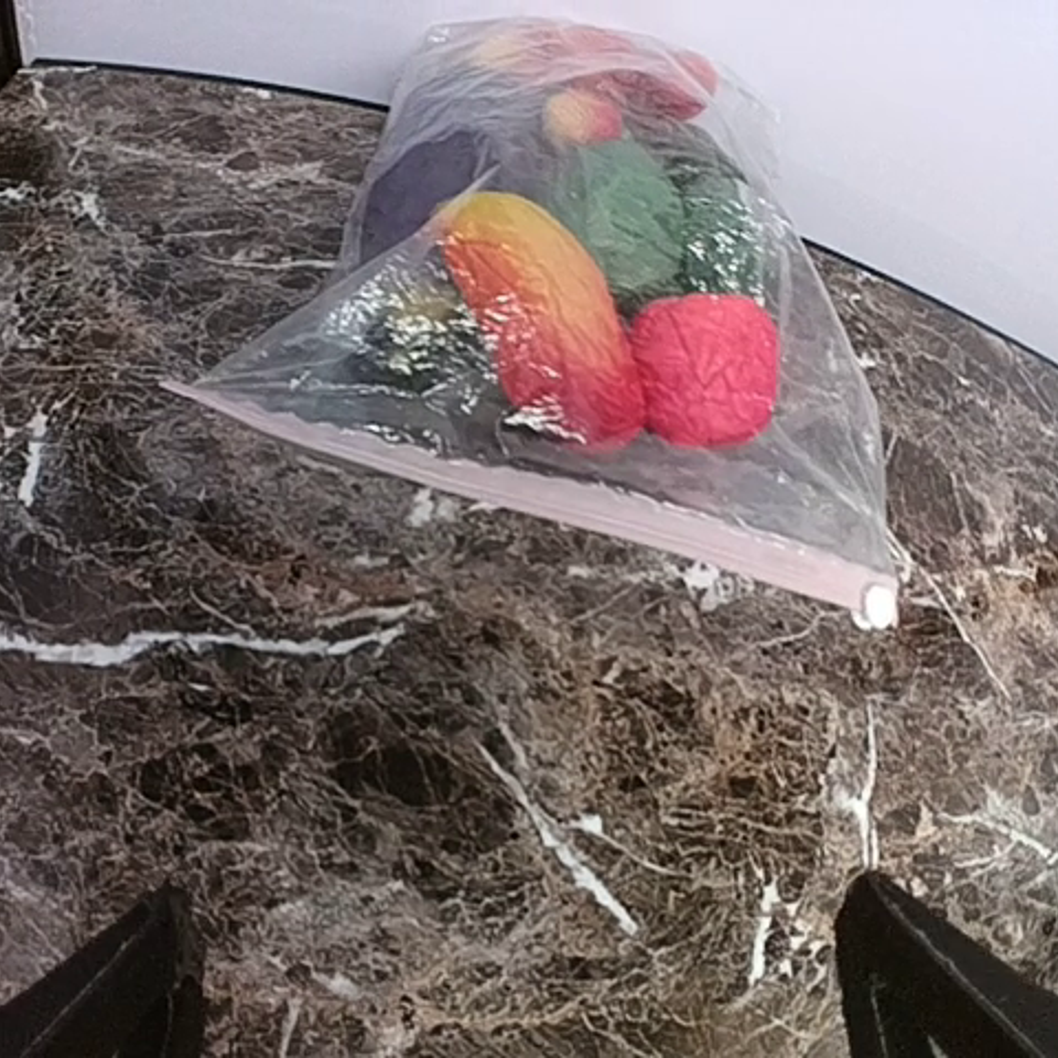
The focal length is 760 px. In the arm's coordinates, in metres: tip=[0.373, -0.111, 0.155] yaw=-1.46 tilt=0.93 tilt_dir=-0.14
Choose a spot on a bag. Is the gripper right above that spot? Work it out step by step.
Bag: pixel (571, 325)
Going straight down, the gripper lands at: (378, 905)
Error right in the image ≈ 0.047 m
Error up in the image ≈ 0.183 m
Image right, in the arm's axes = (cos(yaw), sin(yaw)) = (cos(-1.46), sin(-1.46)) = (0.111, -0.994)
Image up, in the arm's axes = (-sin(yaw), cos(yaw)) = (0.994, 0.111)
Move = error right · image right + error up · image up = 0.047 · (0.111, -0.994) + 0.183 · (0.994, 0.111) = (0.187, -0.026) m
Goal = tip + move = (0.373, -0.111) + (0.187, -0.026) = (0.560, -0.137) m
Distance to move = √(0.187² + (-0.026)²) = 0.189 m
Lined up (within 0.02 m)? 0.189 ≥ 0.02, so no
